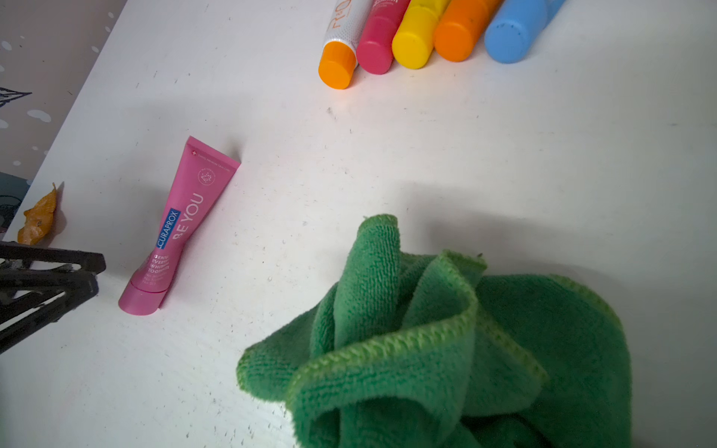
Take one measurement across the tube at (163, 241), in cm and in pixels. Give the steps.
True size: about 14.0 cm
Opposite edges: (125, 311), (215, 150)
Apparent size = sqrt((215 - 125)^2 + (311 - 150)^2) = 184 px
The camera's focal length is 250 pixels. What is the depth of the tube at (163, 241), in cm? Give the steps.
Distance = focal length * true size / apparent size = 250 * 14.0 / 184 = 19.0 cm
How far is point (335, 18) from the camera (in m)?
0.188
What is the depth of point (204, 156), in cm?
18.8
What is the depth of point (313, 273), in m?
0.166
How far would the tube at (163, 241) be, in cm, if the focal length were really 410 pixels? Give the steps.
Distance = focal length * true size / apparent size = 410 * 14.0 / 184 = 31.2 cm
